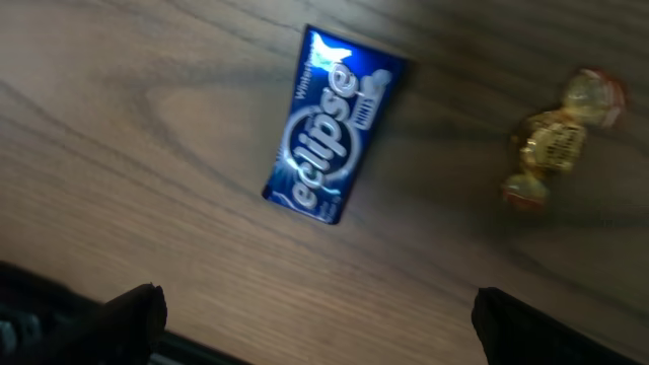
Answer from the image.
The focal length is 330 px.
> Given the gripper's current pointing direction, how far ahead of the fingertips is the blue packet near (335, 126)? Give it in cm.
~5.2 cm
> Distance and direction, both horizontal and vertical, from the gripper's aim to the blue packet near (335, 126)? Give it in cm.
right: 0.4 cm; up: 3.3 cm
